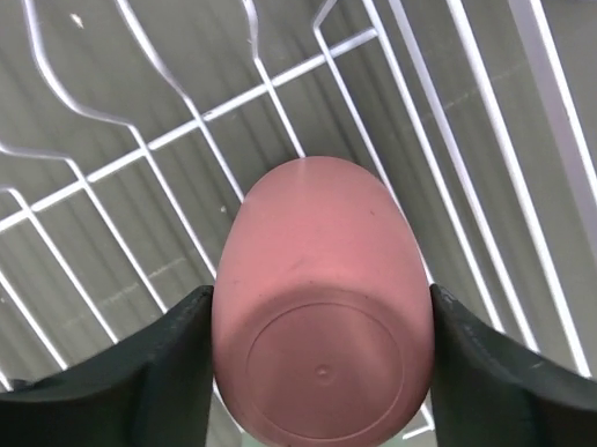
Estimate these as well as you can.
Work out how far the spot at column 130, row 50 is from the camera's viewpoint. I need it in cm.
Approx. 20.8 centimeters.

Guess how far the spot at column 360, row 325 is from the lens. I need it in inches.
Approx. 4.0 inches.

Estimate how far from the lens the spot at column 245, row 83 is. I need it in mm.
Approx. 208 millimeters.

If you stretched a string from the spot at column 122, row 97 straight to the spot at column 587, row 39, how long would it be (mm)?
Approx. 215 millimeters.

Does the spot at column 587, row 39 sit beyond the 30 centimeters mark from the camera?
No.

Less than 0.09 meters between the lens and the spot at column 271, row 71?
No.

